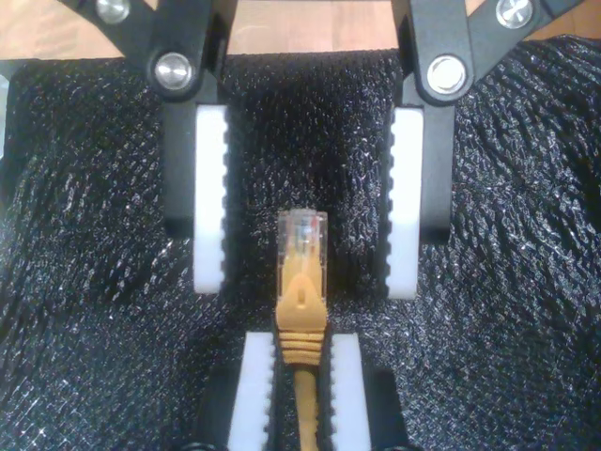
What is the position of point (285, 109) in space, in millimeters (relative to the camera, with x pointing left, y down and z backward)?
(17, -91, -457)

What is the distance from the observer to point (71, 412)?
1.335 feet

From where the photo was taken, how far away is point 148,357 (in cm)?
41.2

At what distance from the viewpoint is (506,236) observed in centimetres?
42.7

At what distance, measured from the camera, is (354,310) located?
1.363 feet

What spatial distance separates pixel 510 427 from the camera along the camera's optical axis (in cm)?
39.3

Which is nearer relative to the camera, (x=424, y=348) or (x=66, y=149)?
(x=424, y=348)

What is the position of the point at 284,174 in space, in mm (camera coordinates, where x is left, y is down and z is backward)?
(18, -38, -442)

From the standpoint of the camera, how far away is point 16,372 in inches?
16.38

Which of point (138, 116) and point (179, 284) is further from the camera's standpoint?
point (138, 116)

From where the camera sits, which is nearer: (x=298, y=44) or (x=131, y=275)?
(x=131, y=275)

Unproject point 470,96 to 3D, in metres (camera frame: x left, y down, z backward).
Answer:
(-0.129, -0.101, -0.456)

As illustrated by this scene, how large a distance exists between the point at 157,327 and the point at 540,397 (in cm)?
27.4

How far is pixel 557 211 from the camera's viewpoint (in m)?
0.429

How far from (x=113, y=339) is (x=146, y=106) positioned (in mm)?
183

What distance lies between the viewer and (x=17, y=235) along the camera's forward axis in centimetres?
43.9

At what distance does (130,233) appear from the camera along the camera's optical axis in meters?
0.435

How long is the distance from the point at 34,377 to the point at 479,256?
0.334 m

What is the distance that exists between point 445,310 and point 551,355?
0.257 ft

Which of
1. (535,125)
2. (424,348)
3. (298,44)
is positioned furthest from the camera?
(298,44)

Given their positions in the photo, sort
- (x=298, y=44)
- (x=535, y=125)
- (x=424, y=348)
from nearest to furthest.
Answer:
(x=424, y=348), (x=535, y=125), (x=298, y=44)

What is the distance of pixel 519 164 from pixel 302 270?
1.169ft

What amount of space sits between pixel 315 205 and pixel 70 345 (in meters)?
0.206
